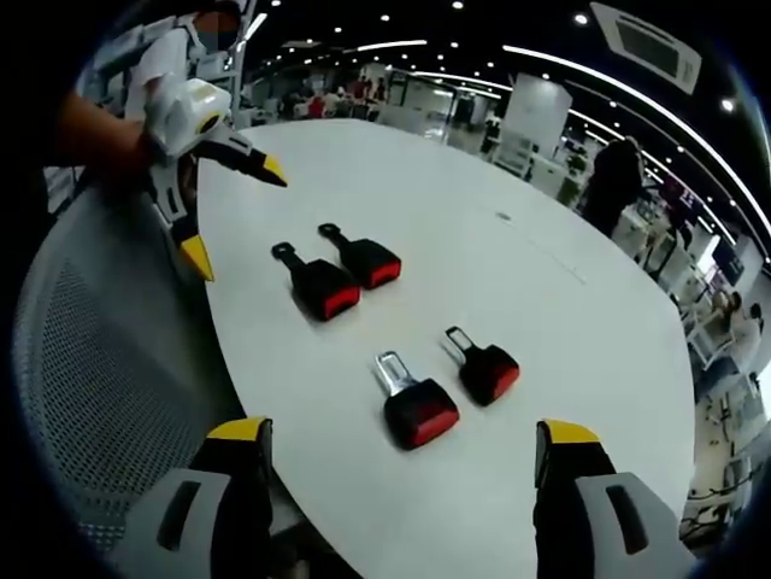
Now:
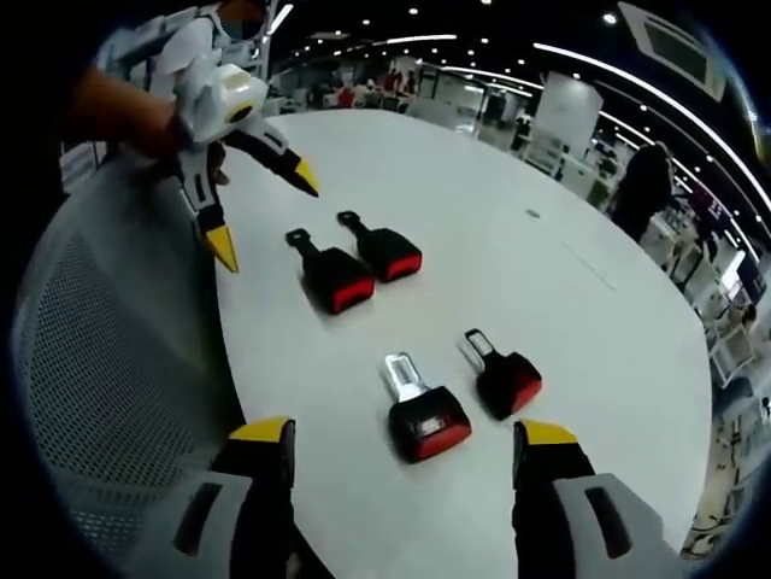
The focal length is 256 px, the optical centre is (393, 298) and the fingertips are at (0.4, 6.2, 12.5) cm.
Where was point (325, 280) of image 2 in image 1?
[313, 289]
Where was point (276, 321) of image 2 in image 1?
[269, 331]
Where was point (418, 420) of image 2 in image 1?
[412, 411]
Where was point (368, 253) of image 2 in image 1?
[350, 263]
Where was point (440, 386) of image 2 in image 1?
[427, 379]
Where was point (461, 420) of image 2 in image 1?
[450, 409]
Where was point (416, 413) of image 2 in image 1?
[410, 405]
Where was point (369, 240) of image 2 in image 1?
[350, 251]
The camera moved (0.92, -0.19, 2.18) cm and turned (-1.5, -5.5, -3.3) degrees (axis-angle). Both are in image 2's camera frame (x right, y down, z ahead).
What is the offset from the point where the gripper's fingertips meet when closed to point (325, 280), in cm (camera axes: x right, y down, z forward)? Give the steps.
Match in image 1: (313, 289)
Lens distortion: small
Corrected for the turn = (313, 289) rotated by (1.5, 5.5, 3.3) degrees = (340, 279)
Shift in x = 340 - 325 = 15 px
Pixels from centre = 340 - 393 = -53 px
Depth = (focal length * move right - pixels from centre * move ahead) / shift = (256 * 0.92 - (-53) * 2.18) / 15 = (235.52 - (-115.54)) / 15 = 351.06 / 15 = 23.4 cm
Right of the camera: about -6.4 cm
Down from the camera: about -1.7 cm
From the fingertips = (right, down, depth) - fingertips = (-6.4, -1.7, 23.4) - (0.4, 6.2, 12.5) = (-6.8, -7.9, 10.9) cm
Is that point where the fingertips would close? no
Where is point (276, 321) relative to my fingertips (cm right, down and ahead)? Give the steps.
Match in image 1: (269, 331)
Lens distortion: too large to triangulate
Estimated depth: about 23.3 cm
Right of the camera: about -11.5 cm
Down from the camera: about 2.3 cm
From the fingertips = (right, down, depth) - fingertips = (-11.5, 2.3, 23.3) - (0.4, 6.2, 12.5) = (-11.9, -3.9, 10.8) cm
Is that point where the fingertips would close? no
